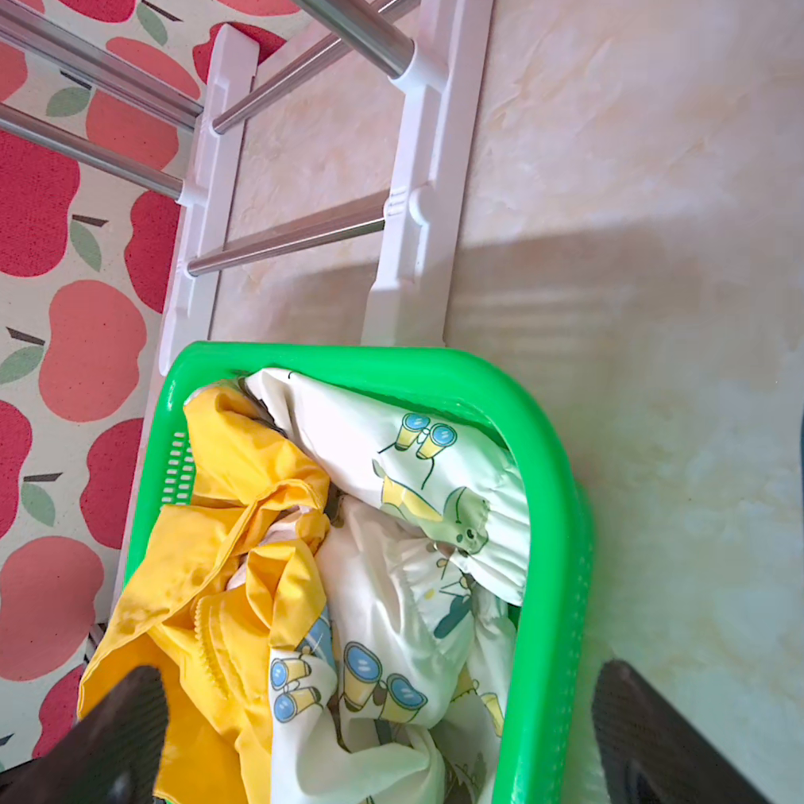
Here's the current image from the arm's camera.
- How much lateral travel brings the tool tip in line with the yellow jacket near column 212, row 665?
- Left: 80 mm.
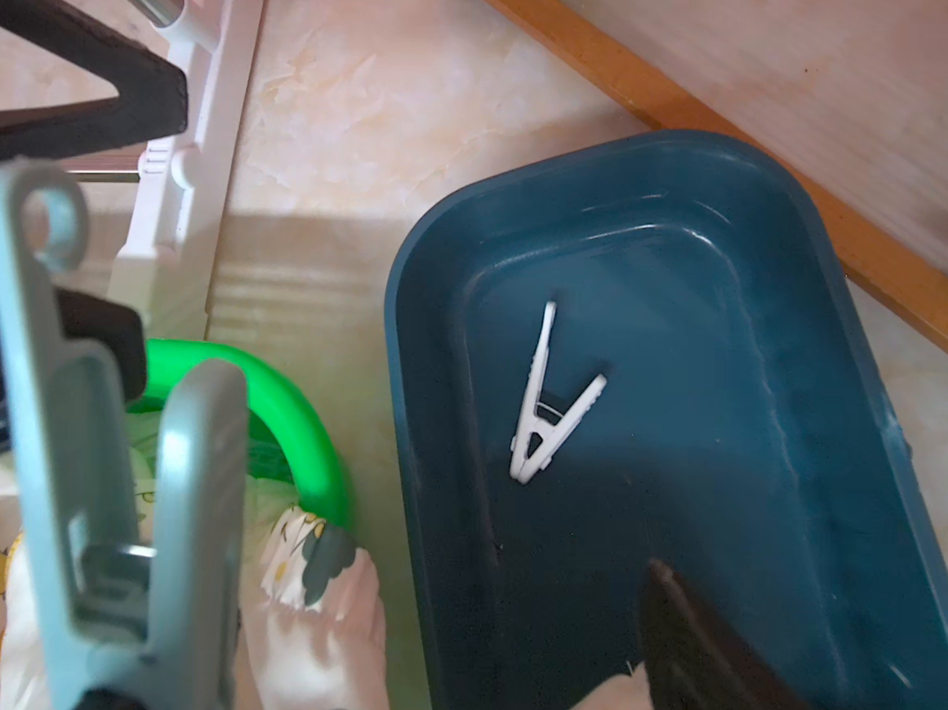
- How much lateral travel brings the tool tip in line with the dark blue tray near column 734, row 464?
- Right: 130 mm.
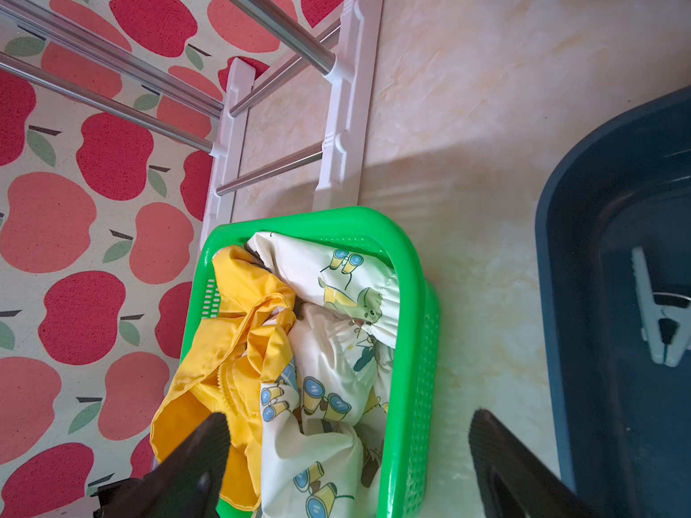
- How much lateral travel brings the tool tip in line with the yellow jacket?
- Left: 97 mm.
